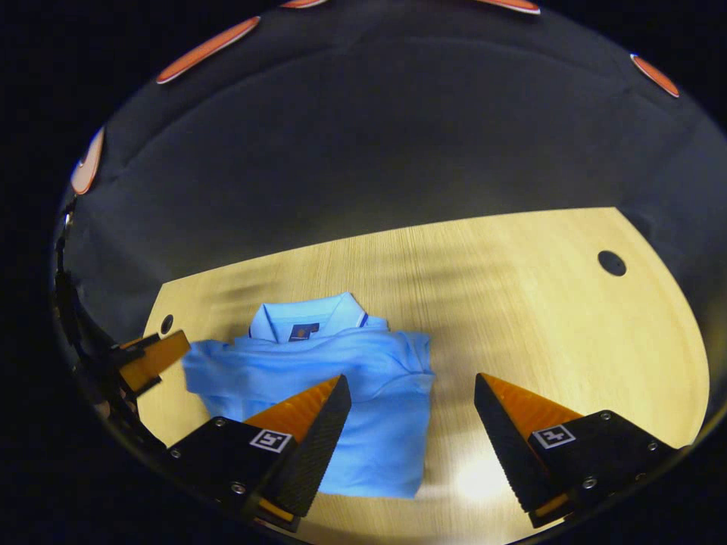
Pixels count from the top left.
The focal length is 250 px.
- the spot at (399, 334)/the spot at (351, 123) farther from lens: spot at (399, 334)
- the spot at (509, 108)/the spot at (558, 341) farther from lens: spot at (558, 341)
- the spot at (432, 369)/the spot at (308, 169) farther from lens: spot at (308, 169)
- distance from camera to the spot at (412, 356) (centimeters): 23.5
